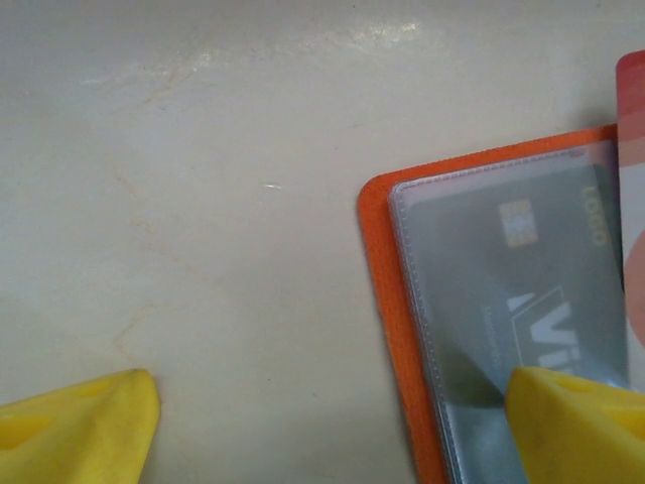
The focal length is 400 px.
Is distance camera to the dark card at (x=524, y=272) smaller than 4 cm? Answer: No
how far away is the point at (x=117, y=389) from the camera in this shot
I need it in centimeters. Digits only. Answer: 8.0
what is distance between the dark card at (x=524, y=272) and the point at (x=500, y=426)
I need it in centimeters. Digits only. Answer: 3.9
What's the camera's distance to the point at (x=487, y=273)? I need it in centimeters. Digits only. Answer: 10.0
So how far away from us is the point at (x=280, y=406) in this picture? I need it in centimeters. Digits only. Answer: 9.8
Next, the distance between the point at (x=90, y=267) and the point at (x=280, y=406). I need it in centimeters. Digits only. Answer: 5.7
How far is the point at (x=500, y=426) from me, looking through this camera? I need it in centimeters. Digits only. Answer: 9.8
